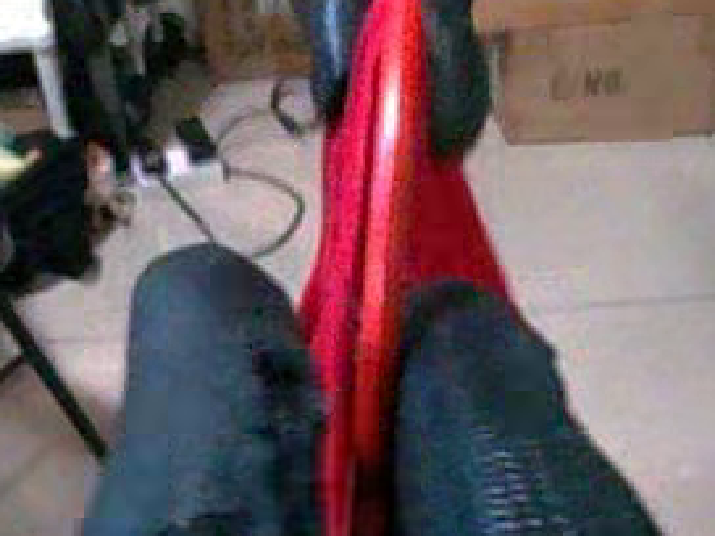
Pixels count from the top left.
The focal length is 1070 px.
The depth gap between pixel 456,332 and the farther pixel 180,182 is 1565 mm.
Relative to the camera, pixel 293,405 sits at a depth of 68 mm.
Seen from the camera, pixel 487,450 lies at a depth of 68 mm.
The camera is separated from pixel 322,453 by 70 mm.
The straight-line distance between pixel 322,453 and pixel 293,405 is 4 mm.
